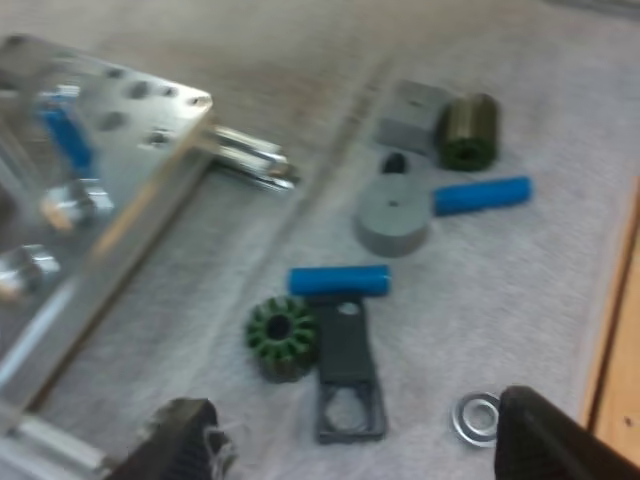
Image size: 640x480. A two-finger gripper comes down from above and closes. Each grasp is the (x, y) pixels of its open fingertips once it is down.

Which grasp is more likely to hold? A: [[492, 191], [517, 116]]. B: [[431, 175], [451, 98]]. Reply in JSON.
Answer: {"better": "B", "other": "slips"}

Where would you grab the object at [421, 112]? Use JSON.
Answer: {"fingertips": [[420, 180], [459, 95]]}

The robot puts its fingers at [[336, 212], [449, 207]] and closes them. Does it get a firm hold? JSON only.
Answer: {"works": true}

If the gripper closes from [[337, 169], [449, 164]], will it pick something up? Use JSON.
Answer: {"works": false, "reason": "misses"}

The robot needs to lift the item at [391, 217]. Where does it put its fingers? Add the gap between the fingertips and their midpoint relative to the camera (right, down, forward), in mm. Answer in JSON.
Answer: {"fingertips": [[342, 220], [445, 223]], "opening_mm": 69, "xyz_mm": [41, -20, 409]}

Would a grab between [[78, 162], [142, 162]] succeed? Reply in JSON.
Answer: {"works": false, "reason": "finger_hits_object"}

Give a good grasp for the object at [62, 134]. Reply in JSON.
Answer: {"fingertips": [[43, 144], [104, 135]]}

